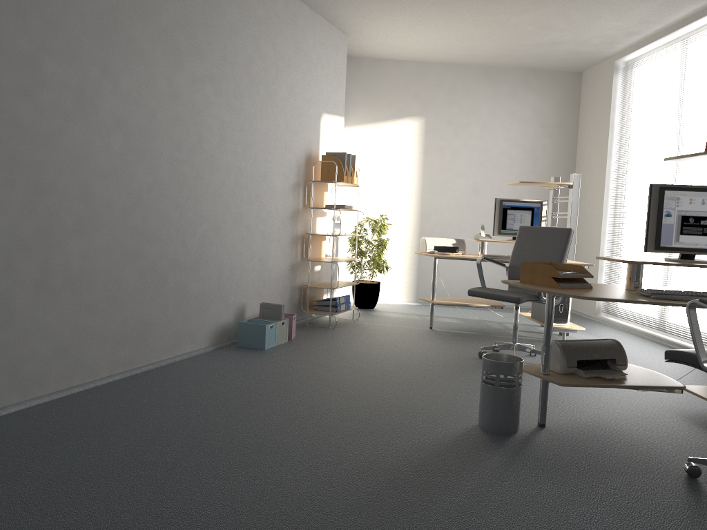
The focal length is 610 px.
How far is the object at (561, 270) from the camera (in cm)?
331.0
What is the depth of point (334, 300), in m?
6.023
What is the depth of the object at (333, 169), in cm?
592.8
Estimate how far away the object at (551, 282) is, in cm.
331.5
